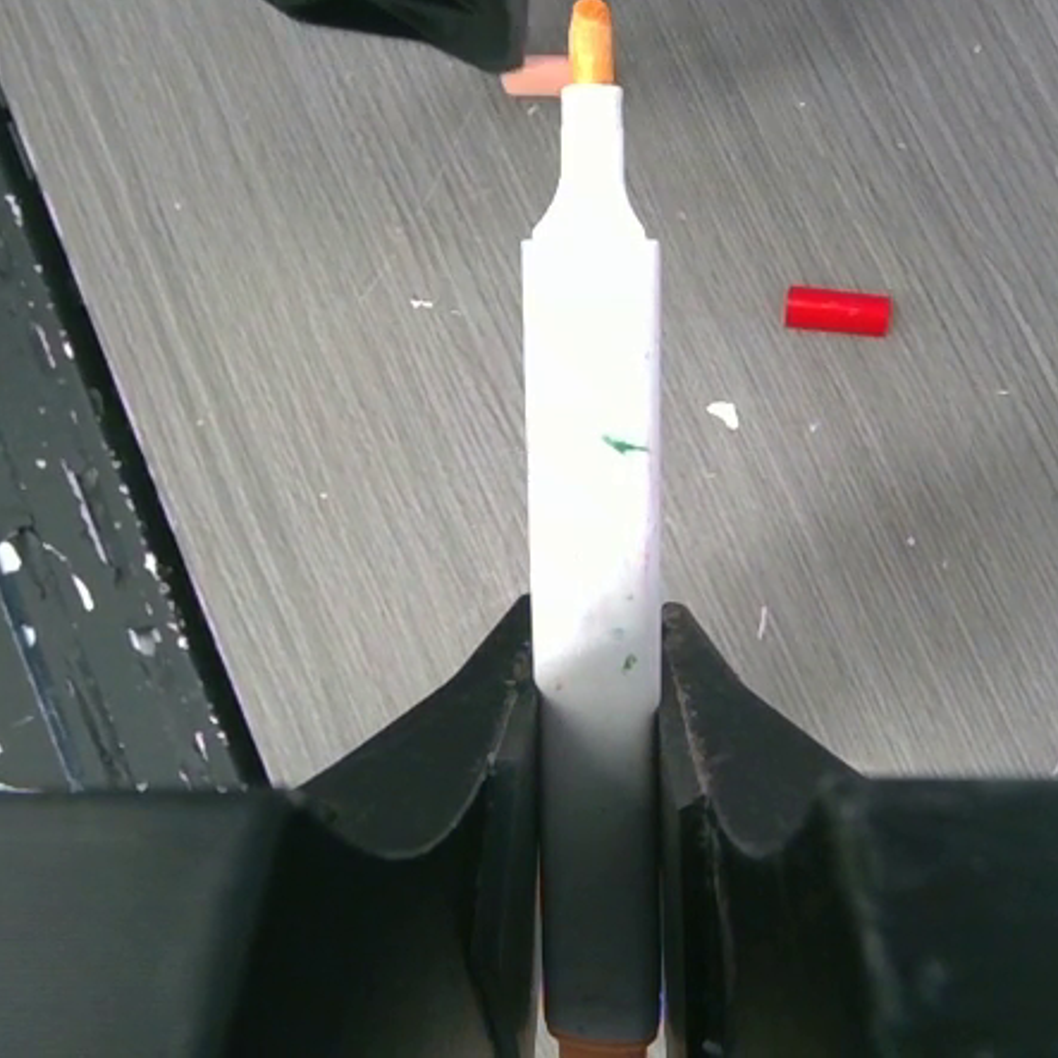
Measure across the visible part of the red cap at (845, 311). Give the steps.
Actual size ≈ 3.0 cm
Edge pixels: (787, 306), (889, 316)
Size in pixels = √((889 − 787)² + (316 − 306)²) = 102 px
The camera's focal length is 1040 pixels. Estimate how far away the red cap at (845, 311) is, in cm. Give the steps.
Distance from the camera = focal length × actual size ÷ size in pixels = 1040 × 3.0 ÷ 102 = 30.6 cm
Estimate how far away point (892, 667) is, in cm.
30.9
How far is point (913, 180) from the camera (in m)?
0.308
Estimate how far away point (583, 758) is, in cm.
10.3
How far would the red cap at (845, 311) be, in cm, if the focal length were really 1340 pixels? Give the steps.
Distance from the camera = focal length × actual size ÷ size in pixels = 1340 × 3.0 ÷ 102 = 39.4 cm
